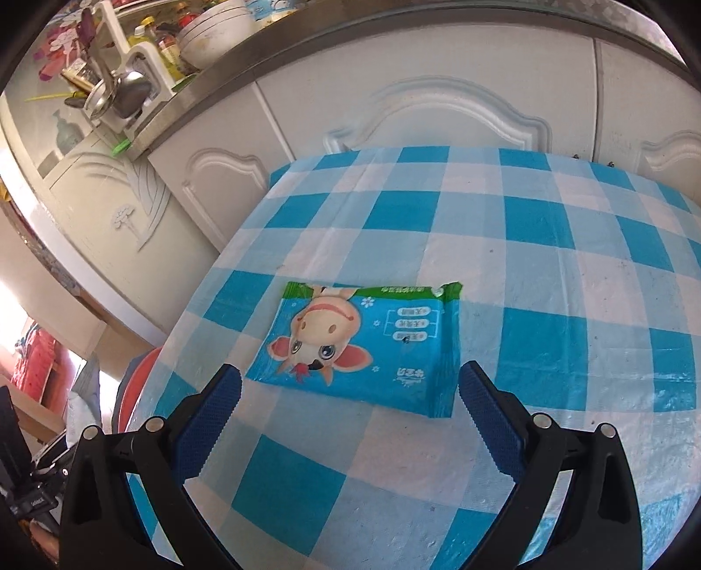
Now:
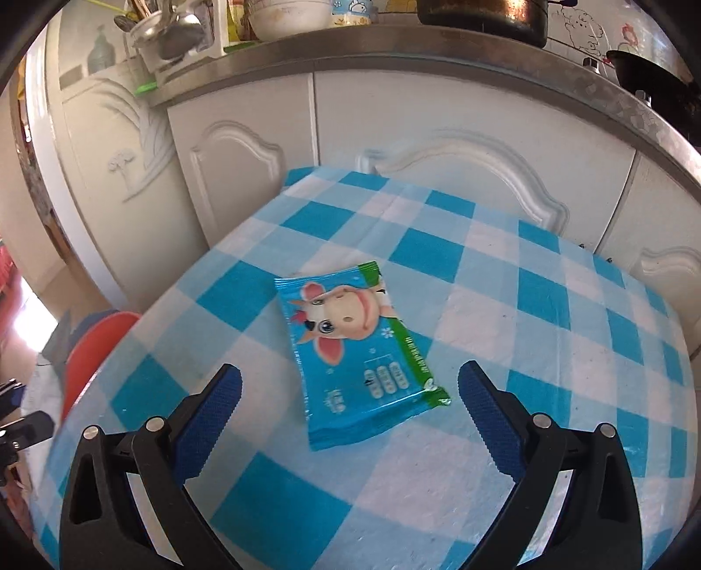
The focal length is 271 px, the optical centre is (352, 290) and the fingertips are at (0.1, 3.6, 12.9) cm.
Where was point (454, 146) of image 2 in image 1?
[407, 98]
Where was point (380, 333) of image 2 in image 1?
[360, 303]
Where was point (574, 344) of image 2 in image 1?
[581, 264]
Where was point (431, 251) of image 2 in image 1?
[405, 207]
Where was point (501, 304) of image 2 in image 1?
[487, 239]
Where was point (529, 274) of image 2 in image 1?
[516, 200]
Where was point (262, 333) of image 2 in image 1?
[258, 329]
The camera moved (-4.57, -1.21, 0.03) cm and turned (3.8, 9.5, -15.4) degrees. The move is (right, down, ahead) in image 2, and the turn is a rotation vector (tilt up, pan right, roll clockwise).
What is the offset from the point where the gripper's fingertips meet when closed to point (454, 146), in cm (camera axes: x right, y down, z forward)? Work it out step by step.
Same point in image 1: (407, 98)
Lens distortion: too large to triangulate
Estimated depth ≈ 26.4 cm
Right of the camera ≈ 11.7 cm
Down from the camera ≈ -16.5 cm
Offset = (right, down, depth) - fingertips = (11.7, -16.5, 26.4) - (0.1, 3.6, 12.9) = (11.6, -20.1, 13.5) cm
Would the fingertips close on that exact spot? no
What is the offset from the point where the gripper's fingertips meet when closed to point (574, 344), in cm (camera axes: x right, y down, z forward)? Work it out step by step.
Same point in image 1: (581, 264)
Lens distortion: too large to triangulate
Estimated depth ≈ 15.8 cm
Right of the camera ≈ 17.7 cm
Down from the camera ≈ 4.3 cm
Offset = (right, down, depth) - fingertips = (17.7, 4.3, 15.8) - (0.1, 3.6, 12.9) = (17.6, 0.7, 2.9) cm
Would the fingertips close on that exact spot? no
